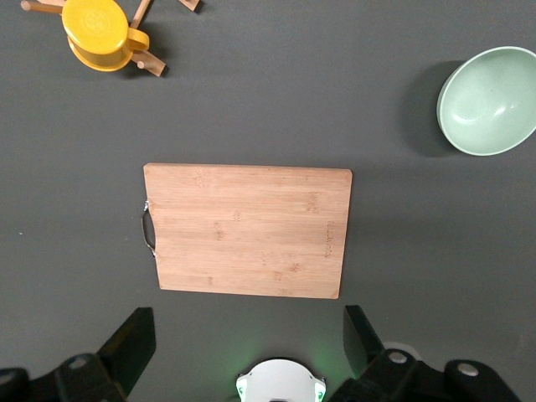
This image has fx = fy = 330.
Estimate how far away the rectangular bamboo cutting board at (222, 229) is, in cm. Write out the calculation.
Real size ≈ 32.7 cm
Edge pixels: (154, 227), (345, 234)
Size in the image = √((345 − 154)² + (234 − 227)²) = 191 px
Depth = focal length × real size ÷ size in the image = 330 × 32.7 ÷ 191 = 56.5 cm
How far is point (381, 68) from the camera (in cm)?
45.6
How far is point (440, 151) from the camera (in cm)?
49.1
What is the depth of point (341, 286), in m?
0.587
